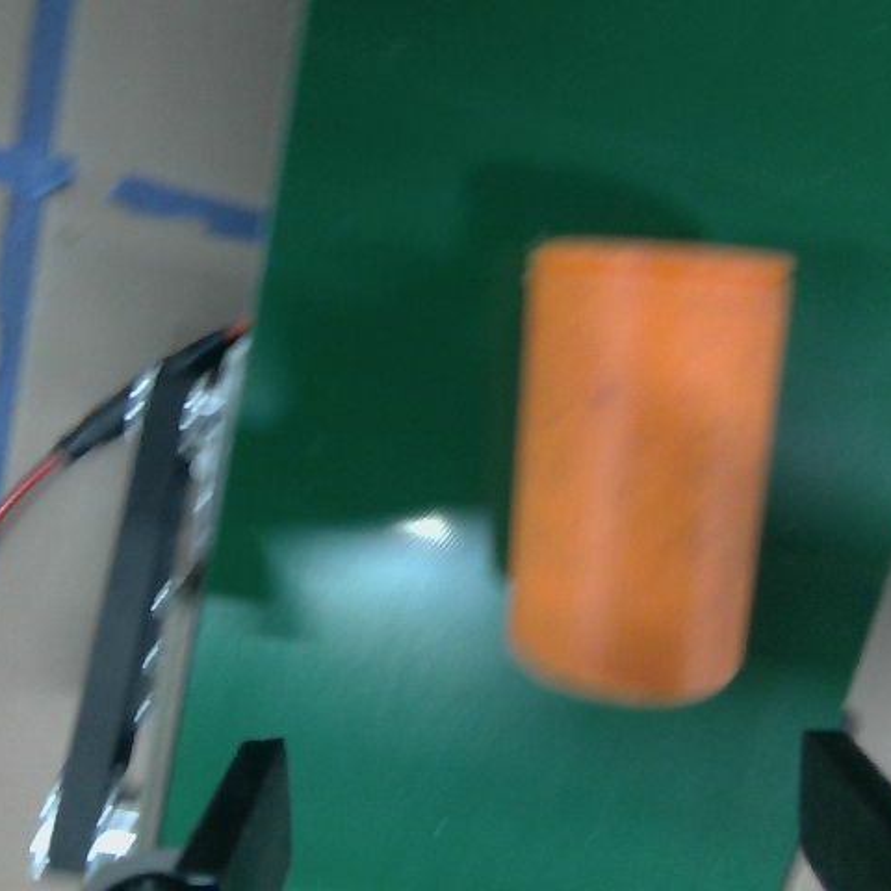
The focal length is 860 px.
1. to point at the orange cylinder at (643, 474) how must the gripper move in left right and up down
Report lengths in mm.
right by 19; up by 53
